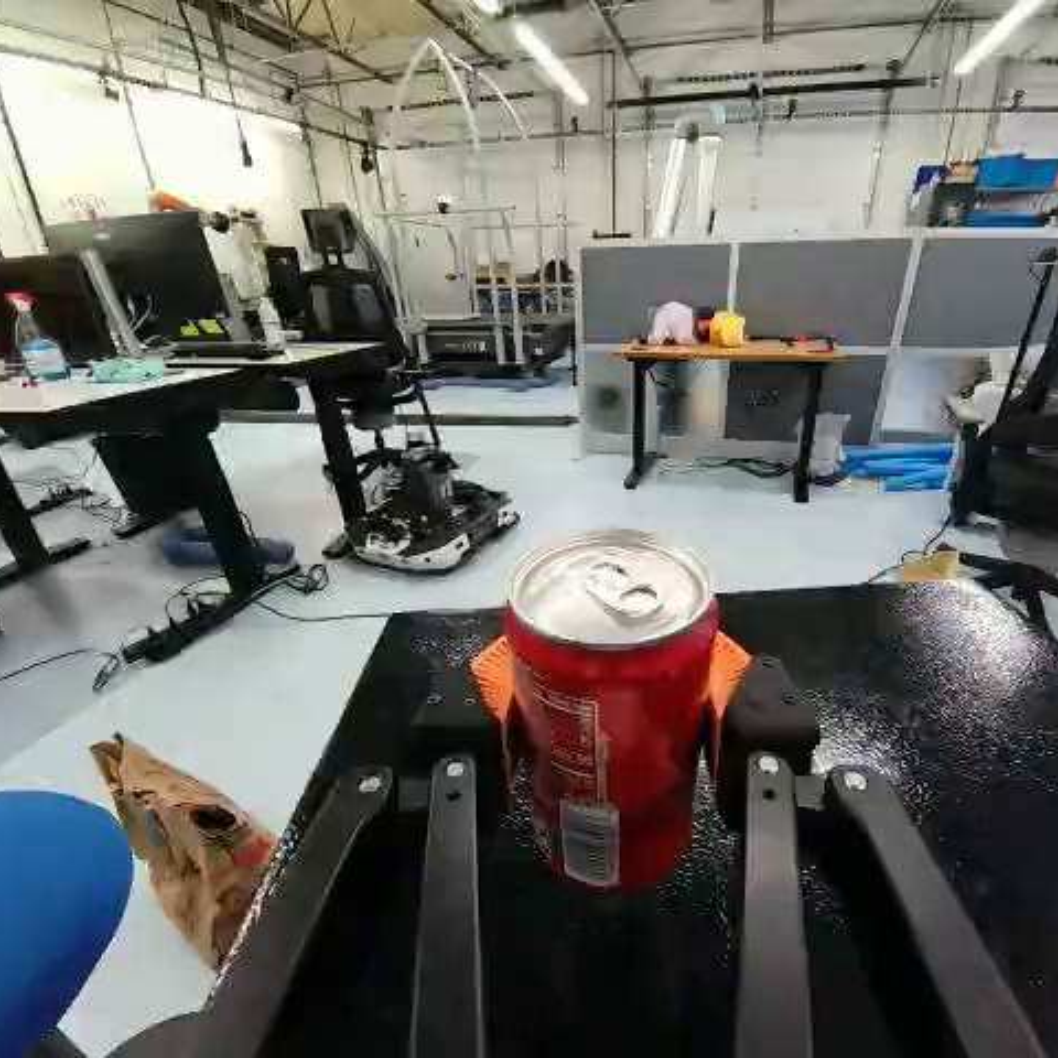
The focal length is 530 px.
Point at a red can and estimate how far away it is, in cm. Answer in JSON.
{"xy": [613, 611], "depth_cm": 13.3}
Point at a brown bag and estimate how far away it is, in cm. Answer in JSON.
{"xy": [206, 849], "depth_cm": 76.9}
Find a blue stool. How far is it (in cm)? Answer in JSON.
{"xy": [29, 858], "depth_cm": 42.8}
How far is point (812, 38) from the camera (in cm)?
570.0
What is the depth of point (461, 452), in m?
3.53
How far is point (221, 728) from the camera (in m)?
1.36
